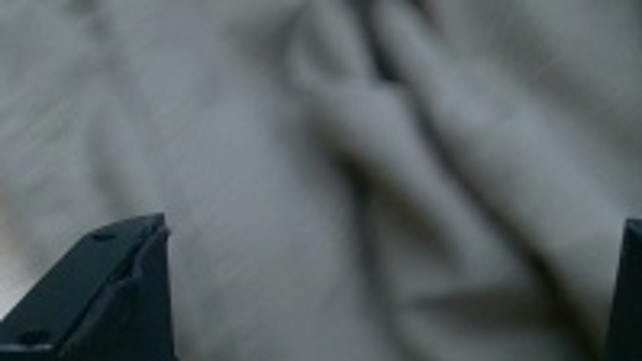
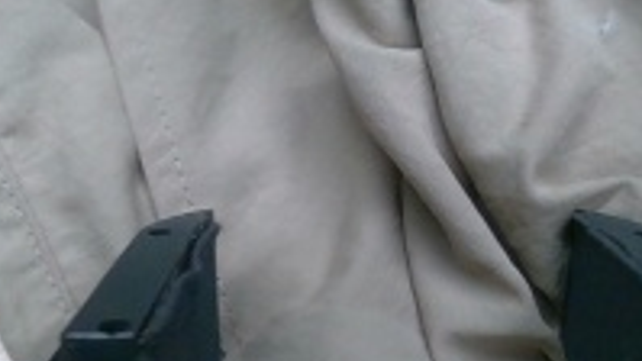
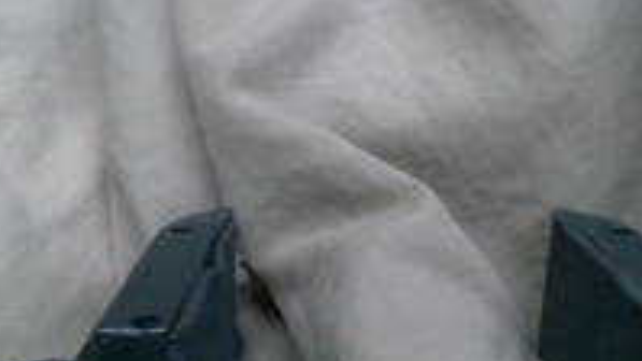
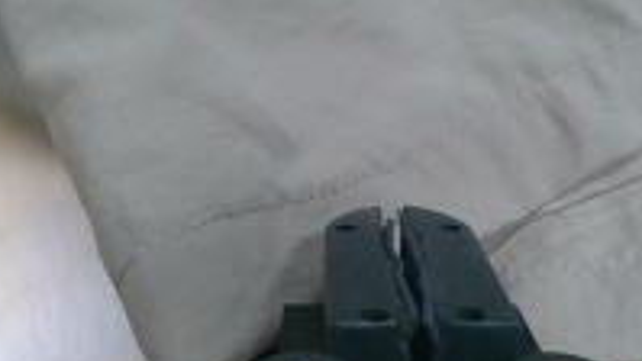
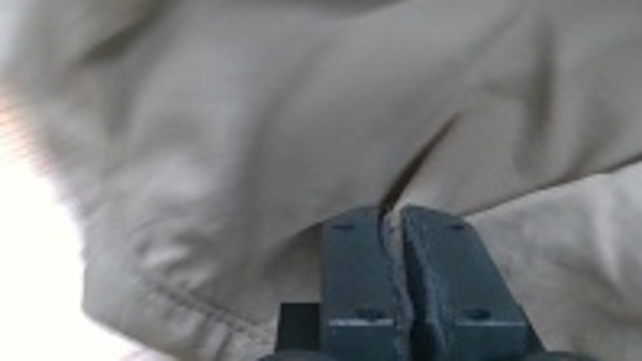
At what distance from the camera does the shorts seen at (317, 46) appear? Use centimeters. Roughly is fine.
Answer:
13 cm
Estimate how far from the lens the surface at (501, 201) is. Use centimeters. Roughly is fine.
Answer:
13 cm
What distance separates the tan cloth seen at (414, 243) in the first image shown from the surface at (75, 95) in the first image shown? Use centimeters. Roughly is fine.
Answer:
9 cm
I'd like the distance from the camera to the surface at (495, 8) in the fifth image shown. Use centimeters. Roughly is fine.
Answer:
13 cm
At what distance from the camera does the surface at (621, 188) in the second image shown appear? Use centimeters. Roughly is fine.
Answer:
10 cm
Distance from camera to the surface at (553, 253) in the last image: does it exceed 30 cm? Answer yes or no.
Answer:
no
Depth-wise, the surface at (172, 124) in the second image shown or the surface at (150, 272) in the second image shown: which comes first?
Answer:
the surface at (150, 272) in the second image shown
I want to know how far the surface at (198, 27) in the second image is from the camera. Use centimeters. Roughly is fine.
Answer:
13 cm
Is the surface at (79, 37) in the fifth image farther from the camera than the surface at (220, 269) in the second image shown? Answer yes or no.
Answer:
yes
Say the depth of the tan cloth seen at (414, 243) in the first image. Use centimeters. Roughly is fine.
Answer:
14 cm
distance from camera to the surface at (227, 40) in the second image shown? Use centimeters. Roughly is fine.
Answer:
13 cm
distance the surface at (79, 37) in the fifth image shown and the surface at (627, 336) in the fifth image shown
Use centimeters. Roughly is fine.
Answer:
11 cm
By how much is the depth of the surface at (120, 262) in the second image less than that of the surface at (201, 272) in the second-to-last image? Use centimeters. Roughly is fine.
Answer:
3 cm
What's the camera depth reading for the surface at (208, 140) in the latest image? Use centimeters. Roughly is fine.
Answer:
11 cm
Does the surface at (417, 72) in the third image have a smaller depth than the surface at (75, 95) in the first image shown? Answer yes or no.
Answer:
yes
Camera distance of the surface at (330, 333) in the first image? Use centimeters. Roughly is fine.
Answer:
13 cm
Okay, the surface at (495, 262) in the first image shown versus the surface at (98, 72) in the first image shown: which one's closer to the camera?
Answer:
the surface at (495, 262) in the first image shown
